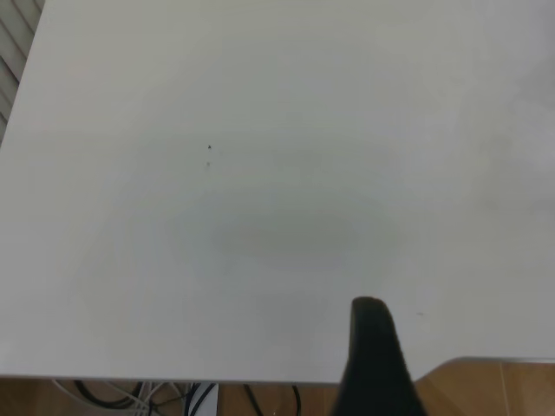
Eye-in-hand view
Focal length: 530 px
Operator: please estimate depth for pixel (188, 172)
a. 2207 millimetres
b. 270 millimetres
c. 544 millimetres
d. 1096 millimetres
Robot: c. 544 millimetres
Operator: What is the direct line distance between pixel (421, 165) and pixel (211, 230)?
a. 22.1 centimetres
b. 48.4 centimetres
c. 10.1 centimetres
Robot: a. 22.1 centimetres
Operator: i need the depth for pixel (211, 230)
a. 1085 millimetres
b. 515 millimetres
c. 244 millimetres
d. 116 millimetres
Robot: b. 515 millimetres
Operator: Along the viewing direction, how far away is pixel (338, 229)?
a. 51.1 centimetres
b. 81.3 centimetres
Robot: a. 51.1 centimetres
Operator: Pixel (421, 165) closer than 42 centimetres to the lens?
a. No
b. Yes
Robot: a. No
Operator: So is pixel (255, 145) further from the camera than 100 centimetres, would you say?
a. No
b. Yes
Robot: a. No
